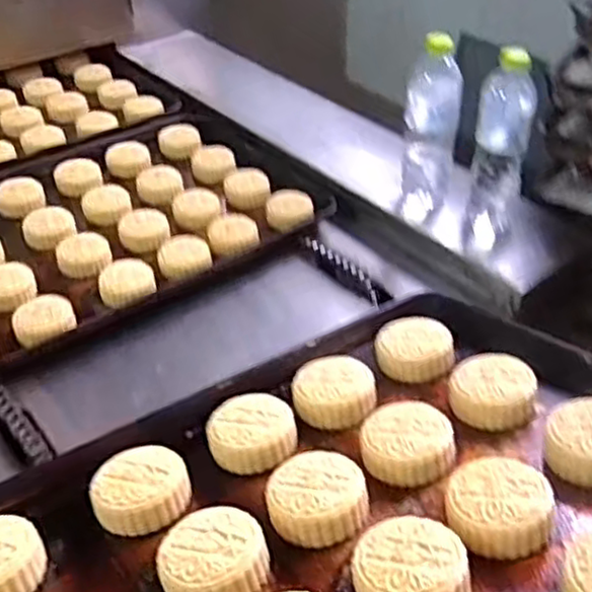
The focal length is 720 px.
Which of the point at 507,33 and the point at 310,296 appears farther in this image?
the point at 507,33

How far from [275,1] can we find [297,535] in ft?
5.960

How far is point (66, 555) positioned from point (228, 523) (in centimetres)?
12.9

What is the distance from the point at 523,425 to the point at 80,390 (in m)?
0.507

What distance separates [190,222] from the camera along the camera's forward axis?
1.024m

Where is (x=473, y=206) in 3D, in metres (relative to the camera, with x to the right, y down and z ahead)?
(0.243, -0.122, 0.972)

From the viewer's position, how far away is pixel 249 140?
1.191 metres

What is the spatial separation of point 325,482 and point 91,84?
1.077 meters

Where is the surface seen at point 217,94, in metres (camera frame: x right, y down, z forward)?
(-0.139, -0.358, 1.304)

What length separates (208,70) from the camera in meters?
1.382

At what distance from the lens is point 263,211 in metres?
1.064

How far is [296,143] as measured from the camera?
1.171 m

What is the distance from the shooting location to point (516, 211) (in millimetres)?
949

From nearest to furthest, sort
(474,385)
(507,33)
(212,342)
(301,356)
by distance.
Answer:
(474,385) < (301,356) < (212,342) < (507,33)

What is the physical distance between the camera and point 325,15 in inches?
78.28

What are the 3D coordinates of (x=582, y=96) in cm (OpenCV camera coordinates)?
(38.3, -26.6, 95.2)

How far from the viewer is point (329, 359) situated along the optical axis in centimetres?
61.0

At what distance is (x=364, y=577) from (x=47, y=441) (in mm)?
458

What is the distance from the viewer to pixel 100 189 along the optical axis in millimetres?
1047

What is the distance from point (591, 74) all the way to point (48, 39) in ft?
3.234

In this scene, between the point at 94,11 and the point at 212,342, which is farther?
the point at 94,11

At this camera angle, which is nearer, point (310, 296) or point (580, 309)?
point (310, 296)

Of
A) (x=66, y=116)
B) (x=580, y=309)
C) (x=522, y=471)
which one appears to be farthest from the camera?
(x=66, y=116)
